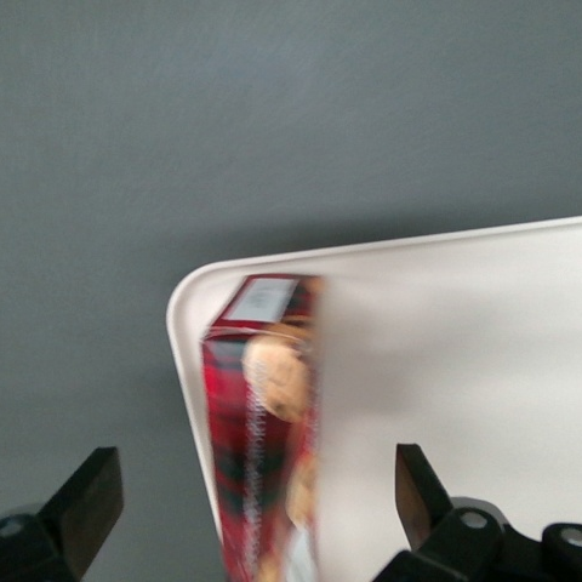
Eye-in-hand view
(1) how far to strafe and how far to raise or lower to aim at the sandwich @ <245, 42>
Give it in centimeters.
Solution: I can't tell, because I don't see any sandwich.
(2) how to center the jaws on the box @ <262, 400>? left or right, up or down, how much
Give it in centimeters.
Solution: 0.5 cm right, 3.1 cm up
